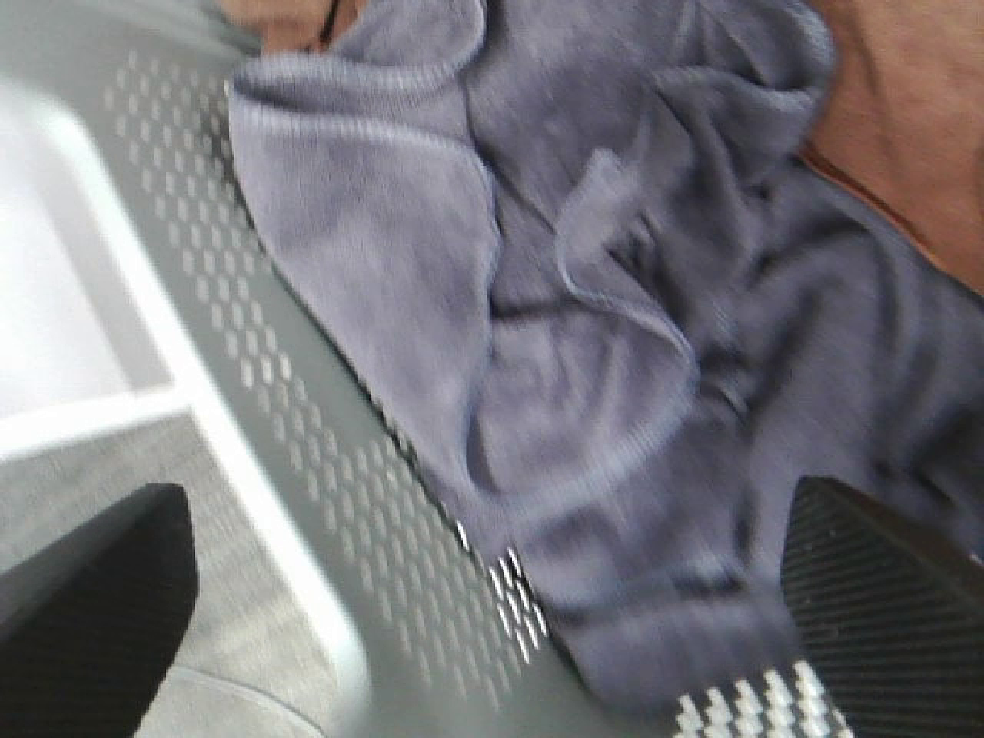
Please tell me how far I should go up or down in the end effector's frame to center on the brown cloth at column 900, row 129. (in mm) Up 48 millimetres.
Aligning with the dark grey-blue terry towel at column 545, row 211. Lateral correction? Vertical correction (mm)? Right 25 millimetres, then up 13 millimetres.
What's the depth to the brown cloth at column 900, row 129 (mm)? 238 millimetres.
Test item: indicate whether the brown cloth at column 900, row 129 is located left or right of the gripper. Right.
Distance the end effector must still advance to draw even with the dark grey-blue terry towel (mm)? 193 millimetres.
